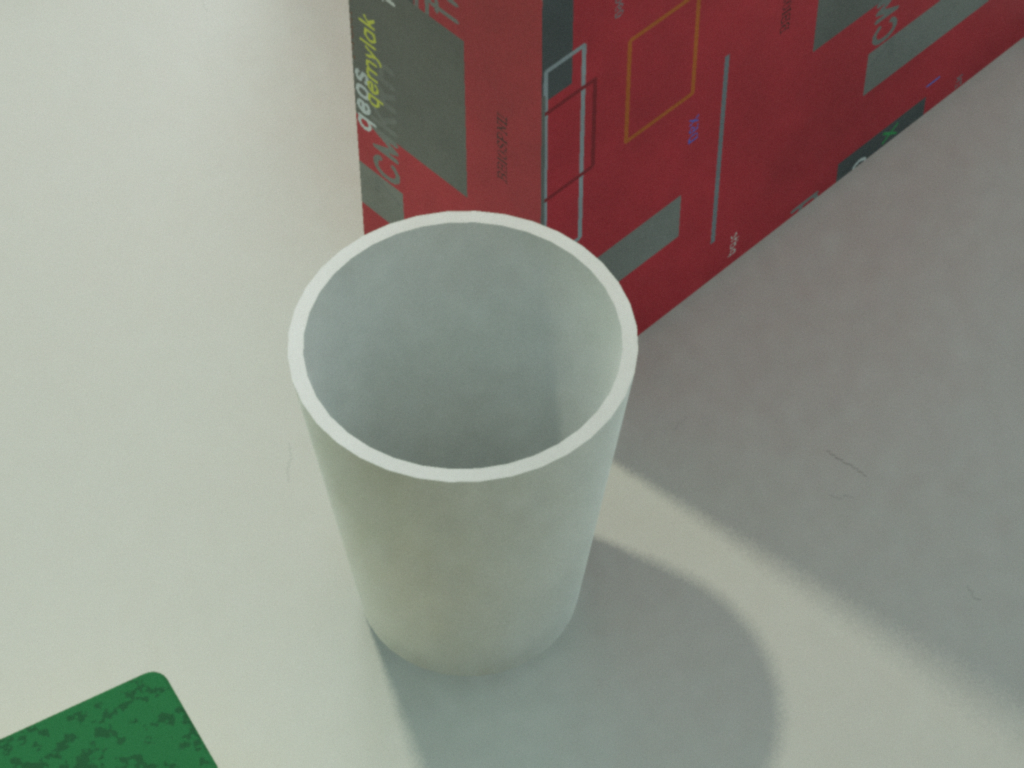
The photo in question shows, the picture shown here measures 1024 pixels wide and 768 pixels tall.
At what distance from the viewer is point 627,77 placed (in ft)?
1.934

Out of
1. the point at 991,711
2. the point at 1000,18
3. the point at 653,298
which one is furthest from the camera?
the point at 1000,18

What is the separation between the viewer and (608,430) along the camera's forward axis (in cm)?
54.8

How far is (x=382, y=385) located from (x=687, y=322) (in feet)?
0.325

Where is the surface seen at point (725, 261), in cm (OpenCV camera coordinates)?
(5.1, -2.9, 67.5)

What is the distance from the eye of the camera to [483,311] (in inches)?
23.30

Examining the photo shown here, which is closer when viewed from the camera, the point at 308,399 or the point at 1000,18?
the point at 308,399

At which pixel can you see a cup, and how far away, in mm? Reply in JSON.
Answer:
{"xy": [464, 391], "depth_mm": 608}

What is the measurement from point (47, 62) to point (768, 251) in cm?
19.2

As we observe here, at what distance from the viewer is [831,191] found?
693 mm

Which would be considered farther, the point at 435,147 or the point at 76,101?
the point at 76,101

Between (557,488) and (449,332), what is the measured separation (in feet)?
0.202

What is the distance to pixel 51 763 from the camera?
21.70 inches

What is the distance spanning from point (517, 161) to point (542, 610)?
94 mm

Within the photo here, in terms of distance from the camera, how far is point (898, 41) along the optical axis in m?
0.673

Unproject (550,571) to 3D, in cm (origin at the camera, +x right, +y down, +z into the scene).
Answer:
(0.8, 3.8, 57.7)

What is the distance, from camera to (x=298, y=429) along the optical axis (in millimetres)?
648

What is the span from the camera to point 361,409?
59.5 centimetres
